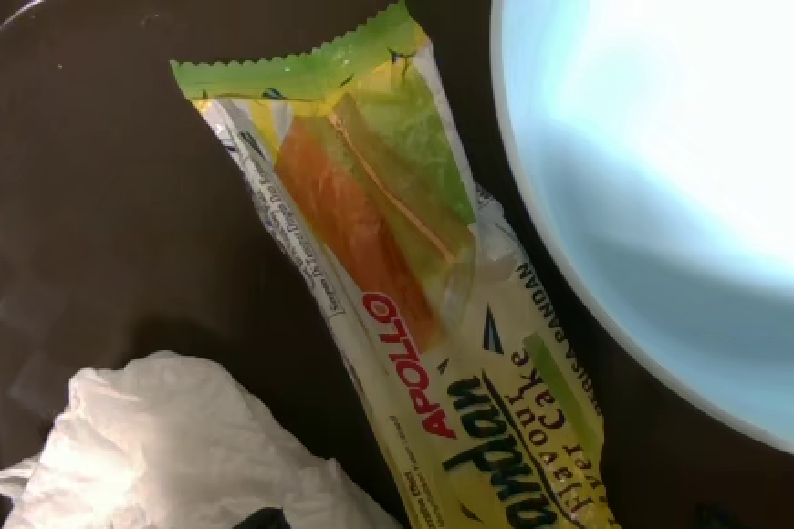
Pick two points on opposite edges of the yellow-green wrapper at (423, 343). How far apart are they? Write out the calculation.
Actual span ≈ 3.9 cm
Endpoints: (352, 378), (540, 286)
Apparent span = √((540 − 352)² + (378 − 286)²) = 209 px
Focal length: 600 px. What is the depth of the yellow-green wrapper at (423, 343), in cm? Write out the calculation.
Distance from the camera = focal length × actual span / apparent span = 600 × 3.9 / 209 = 11.2 cm
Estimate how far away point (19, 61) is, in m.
0.129
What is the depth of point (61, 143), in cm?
12.8
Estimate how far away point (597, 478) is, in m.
0.110
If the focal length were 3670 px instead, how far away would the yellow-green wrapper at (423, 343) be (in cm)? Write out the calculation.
Distance from the camera = focal length × actual span / apparent span = 3670 × 3.9 / 209 = 68.5 cm
